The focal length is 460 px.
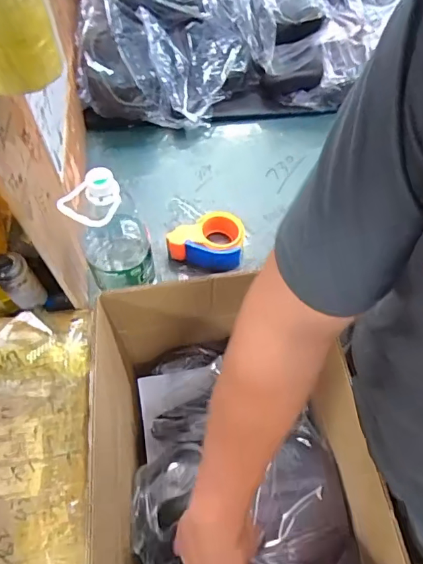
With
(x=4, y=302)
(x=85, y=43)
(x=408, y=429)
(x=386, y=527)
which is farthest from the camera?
(x=85, y=43)

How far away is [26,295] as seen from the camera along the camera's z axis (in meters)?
0.747

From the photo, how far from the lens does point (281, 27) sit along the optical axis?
0.973 meters

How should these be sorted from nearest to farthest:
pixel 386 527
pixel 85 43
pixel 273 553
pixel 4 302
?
pixel 386 527
pixel 273 553
pixel 4 302
pixel 85 43

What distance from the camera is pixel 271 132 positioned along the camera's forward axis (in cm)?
104.1

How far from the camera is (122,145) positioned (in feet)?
3.385

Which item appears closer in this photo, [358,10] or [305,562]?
[305,562]

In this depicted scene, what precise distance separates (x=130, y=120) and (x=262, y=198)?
0.345m

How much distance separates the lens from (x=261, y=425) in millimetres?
392

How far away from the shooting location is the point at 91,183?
57.4cm

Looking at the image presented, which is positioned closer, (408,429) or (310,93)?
(408,429)

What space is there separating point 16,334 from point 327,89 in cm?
81.0

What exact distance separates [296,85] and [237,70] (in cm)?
14.0

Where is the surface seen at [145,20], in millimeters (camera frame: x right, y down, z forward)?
(-143, -571, 1002)

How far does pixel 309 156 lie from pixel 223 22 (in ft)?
1.177

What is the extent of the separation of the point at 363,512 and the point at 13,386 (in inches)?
19.85

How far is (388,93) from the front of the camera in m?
0.237

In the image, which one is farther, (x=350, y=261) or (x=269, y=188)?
(x=269, y=188)

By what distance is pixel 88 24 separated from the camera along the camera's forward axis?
0.951 meters

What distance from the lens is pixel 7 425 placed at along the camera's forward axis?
67.0 cm

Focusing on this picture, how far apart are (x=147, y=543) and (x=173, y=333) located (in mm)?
322

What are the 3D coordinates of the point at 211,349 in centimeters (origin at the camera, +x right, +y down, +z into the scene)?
(0.1, 12.4, 83.7)

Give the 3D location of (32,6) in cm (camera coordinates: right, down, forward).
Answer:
(-14.7, -22.7, 38.4)
